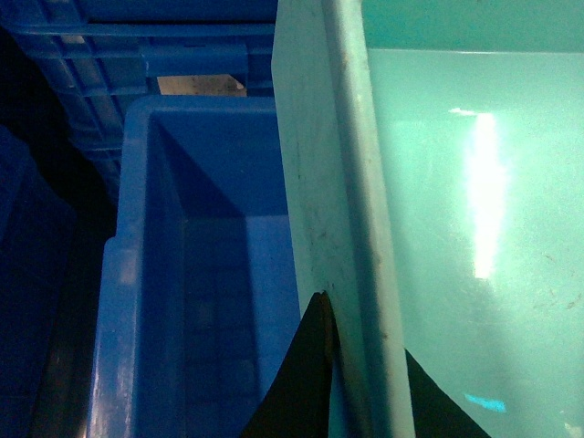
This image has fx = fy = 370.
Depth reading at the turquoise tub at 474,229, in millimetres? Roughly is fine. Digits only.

168

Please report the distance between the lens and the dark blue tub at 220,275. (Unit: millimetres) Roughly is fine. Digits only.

368

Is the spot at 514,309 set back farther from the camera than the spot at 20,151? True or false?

False.

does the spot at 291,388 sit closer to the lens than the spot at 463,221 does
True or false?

True.

